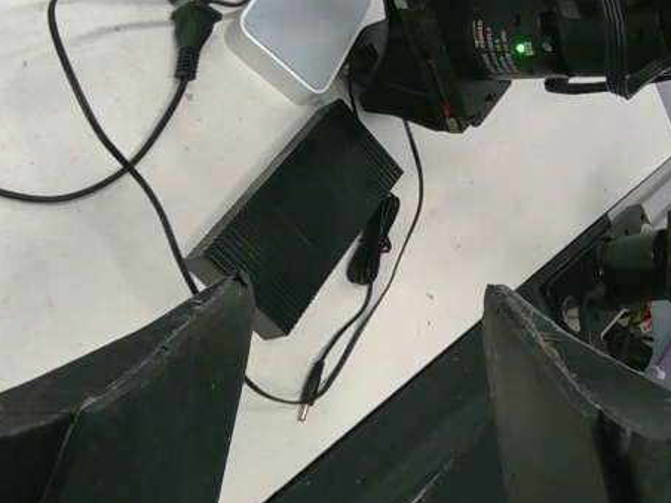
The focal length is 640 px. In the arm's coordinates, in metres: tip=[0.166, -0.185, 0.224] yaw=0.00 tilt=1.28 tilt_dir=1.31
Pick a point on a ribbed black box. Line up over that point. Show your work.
Ribbed black box: at (282, 238)
Going straight down, the gripper lands at: (88, 352)
Offset right in the picture ≈ 0.087 m
Offset up in the picture ≈ 0.067 m
Picture right, in the arm's axes = (cos(yaw), sin(yaw)) = (cos(0.00), sin(0.00)) = (1.000, 0.000)
Picture up, in the arm's axes = (-sin(yaw), cos(yaw)) = (0.000, 1.000)
Move = offset right * picture right + offset up * picture up = 0.087 * (1.000, 0.000) + 0.067 * (0.000, 1.000) = (0.087, 0.067) m
New position = tip + move = (0.166, -0.185) + (0.087, 0.067) = (0.253, -0.118) m
Distance to move = sqrt(0.087^2 + 0.067^2) = 0.110 m
Lined up already (within 0.02 m)? 0.110 >= 0.02, so no
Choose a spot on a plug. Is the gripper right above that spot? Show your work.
Plug: at (195, 18)
Going straight down, the gripper lands at: (88, 352)
Offset right in the picture ≈ 0.028 m
Offset up in the picture ≈ 0.189 m
Picture right, in the arm's axes = (cos(yaw), sin(yaw)) = (cos(0.00), sin(0.00)) = (1.000, 0.000)
Picture up, in the arm's axes = (-sin(yaw), cos(yaw)) = (0.000, 1.000)
Move = offset right * picture right + offset up * picture up = 0.028 * (1.000, 0.000) + 0.189 * (0.000, 1.000) = (0.028, 0.189) m
New position = tip + move = (0.166, -0.185) + (0.028, 0.189) = (0.194, 0.004) m
Distance to move = sqrt(0.028^2 + 0.189^2) = 0.191 m
Lined up (within 0.02 m)? 0.191 >= 0.02, so no
